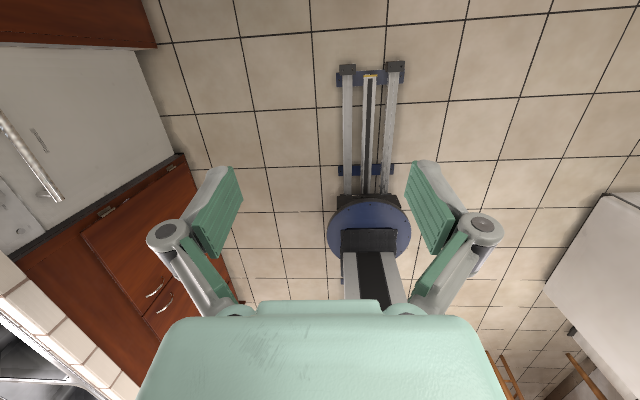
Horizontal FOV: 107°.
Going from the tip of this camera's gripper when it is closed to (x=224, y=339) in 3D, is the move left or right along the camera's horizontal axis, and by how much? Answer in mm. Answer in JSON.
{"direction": "left", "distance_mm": 22}

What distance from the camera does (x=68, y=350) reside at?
64.5cm

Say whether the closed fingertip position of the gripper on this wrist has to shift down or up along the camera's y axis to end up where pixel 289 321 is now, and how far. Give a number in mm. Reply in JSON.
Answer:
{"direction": "down", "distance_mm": 39}

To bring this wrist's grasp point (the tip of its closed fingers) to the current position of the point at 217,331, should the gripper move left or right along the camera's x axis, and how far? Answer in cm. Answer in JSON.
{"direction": "left", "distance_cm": 2.4}

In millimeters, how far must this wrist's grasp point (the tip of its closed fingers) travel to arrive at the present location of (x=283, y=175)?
1227

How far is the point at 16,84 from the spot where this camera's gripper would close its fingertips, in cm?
96.0

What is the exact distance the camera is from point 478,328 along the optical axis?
1963 millimetres

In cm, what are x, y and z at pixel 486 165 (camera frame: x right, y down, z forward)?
(87.1, -18.0, 123.8)

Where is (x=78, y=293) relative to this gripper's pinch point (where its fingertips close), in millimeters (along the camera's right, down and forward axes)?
(-728, 293, 577)

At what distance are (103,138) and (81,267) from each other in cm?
43.8

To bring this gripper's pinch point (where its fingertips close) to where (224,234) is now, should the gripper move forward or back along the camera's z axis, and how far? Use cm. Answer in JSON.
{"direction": "back", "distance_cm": 1.8}

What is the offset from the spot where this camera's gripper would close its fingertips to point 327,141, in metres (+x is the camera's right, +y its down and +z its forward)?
(0.038, -0.291, 1.086)

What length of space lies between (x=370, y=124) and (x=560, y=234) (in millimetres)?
1373

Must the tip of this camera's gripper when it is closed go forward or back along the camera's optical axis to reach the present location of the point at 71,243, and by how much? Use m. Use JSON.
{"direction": "forward", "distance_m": 0.561}

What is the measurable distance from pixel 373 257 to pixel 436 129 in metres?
0.71

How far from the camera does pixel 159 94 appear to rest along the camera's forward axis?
115.2cm

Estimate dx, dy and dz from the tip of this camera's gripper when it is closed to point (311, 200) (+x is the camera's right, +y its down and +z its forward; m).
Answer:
(-0.052, 0.014, 1.278)

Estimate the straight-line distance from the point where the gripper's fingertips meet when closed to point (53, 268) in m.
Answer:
0.92

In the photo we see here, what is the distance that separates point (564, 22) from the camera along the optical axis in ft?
3.02

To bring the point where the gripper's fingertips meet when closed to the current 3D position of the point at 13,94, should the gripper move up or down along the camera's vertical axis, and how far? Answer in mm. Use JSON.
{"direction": "up", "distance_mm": 258}
